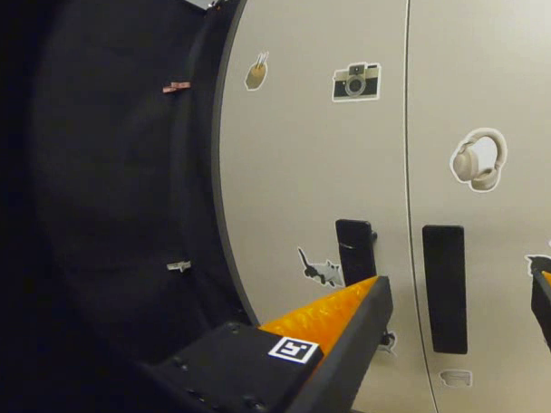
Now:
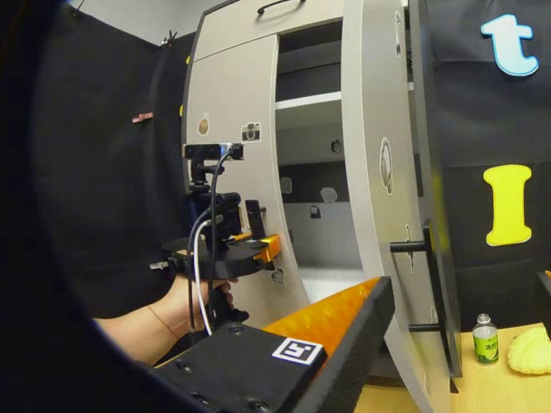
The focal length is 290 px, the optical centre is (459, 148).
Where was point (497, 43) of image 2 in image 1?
out of view
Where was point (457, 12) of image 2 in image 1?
out of view
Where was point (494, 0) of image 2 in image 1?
out of view
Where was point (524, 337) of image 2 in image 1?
out of view
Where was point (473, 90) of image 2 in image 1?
out of view
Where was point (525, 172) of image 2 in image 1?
out of view
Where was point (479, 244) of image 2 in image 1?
out of view
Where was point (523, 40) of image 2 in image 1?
out of view
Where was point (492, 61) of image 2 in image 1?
out of view
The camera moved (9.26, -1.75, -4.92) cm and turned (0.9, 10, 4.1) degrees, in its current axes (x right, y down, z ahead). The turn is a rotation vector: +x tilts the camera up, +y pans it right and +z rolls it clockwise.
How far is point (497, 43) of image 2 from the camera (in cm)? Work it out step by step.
In image 1: out of view, so can't triangulate
Depth ≈ 96.3 cm
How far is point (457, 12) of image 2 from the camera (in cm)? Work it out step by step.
In image 1: out of view, so can't triangulate
Depth ≈ 96.9 cm
